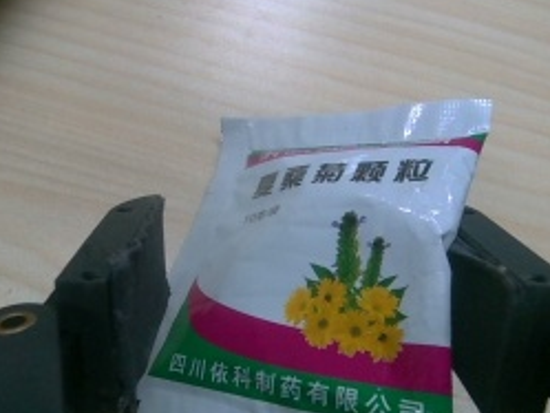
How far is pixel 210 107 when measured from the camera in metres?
0.148

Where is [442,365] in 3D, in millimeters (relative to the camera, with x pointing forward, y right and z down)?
(74, 25, 24)

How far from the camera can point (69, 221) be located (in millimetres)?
122

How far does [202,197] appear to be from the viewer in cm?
13.2

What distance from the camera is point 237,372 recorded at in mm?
96

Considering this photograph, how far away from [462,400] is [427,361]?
4.7 cm

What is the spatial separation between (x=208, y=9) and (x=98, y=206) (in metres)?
0.086

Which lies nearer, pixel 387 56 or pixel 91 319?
pixel 91 319

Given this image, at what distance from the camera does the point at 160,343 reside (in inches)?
3.44

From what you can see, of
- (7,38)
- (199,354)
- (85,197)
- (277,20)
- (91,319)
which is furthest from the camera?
(277,20)

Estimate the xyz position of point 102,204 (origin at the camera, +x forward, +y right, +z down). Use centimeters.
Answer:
(12.6, -4.6, -0.1)

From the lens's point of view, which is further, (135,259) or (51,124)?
(51,124)

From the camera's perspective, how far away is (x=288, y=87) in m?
0.157

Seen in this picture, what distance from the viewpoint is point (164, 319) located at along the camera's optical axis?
0.298 feet

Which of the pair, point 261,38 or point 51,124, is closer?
point 51,124

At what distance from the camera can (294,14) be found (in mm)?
176

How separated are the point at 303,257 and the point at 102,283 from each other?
0.143ft

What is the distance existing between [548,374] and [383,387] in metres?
0.026

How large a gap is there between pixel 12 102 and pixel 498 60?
0.552 feet

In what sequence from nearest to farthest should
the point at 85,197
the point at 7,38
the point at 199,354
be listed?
the point at 199,354 → the point at 85,197 → the point at 7,38

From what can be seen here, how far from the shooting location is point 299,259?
0.321 ft

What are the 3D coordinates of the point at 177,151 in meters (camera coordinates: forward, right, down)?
(0.138, -0.028, -0.016)

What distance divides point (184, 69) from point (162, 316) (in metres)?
0.092
